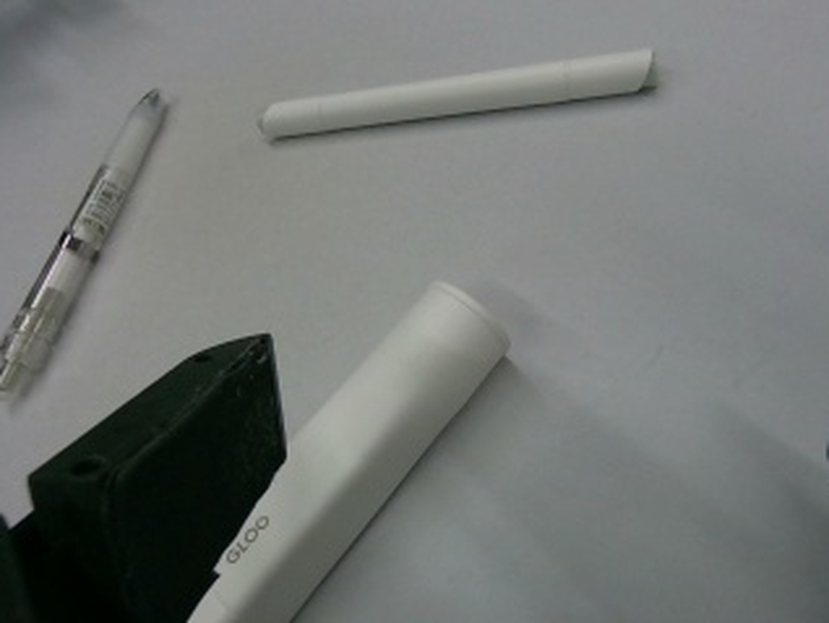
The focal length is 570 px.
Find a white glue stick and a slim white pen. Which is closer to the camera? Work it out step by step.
White glue stick: pixel (368, 441), depth ≈ 11.7 cm
Slim white pen: pixel (460, 89), depth ≈ 19.2 cm
Compare the depths: 11.7 < 19.2
Closer: white glue stick
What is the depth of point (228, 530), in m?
0.073
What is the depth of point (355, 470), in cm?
11.6
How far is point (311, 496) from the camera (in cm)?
11.3
